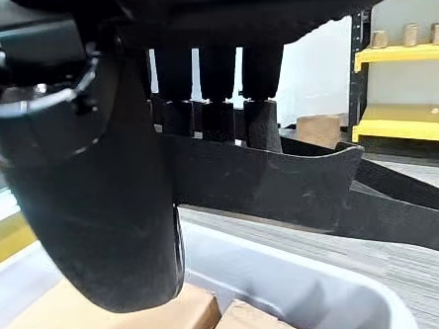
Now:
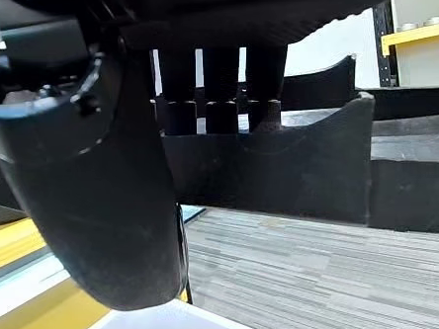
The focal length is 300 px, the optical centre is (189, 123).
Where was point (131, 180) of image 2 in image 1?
on the gripper
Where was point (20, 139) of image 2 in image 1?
on the gripper
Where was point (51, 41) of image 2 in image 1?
on the gripper
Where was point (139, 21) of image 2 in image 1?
on the gripper
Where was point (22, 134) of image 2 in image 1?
on the gripper
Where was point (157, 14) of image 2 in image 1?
on the gripper
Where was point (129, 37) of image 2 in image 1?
on the gripper
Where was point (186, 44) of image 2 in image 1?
on the gripper
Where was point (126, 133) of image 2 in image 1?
on the gripper
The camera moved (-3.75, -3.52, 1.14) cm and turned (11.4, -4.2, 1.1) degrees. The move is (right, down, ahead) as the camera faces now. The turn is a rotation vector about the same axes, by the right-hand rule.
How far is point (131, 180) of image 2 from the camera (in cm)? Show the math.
In image 1: it moves with the camera, so can't triangulate
Depth by eye ≈ 8.9 cm
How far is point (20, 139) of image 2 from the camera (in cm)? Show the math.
In image 1: it moves with the camera, so can't triangulate
Depth by eye ≈ 7.6 cm
